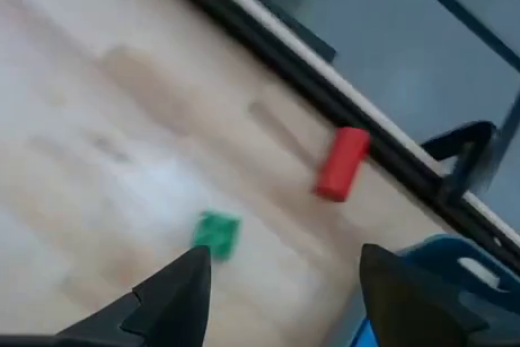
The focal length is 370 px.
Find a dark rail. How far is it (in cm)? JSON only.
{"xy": [379, 141], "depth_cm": 33.1}
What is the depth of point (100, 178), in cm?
28.3
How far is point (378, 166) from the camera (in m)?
0.34
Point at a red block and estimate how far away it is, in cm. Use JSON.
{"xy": [342, 164], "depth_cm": 31.0}
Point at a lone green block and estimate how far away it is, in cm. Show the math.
Position in the image: (218, 233)
Opposite edges: (196, 229), (236, 242)
Apparent span = √((236 − 196)² + (242 − 229)²) = 42 px
Real span ≈ 3.3 cm
Depth = focal length × real span ÷ apparent span = 370 × 3.3 ÷ 42 = 29.1 cm
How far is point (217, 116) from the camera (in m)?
0.31
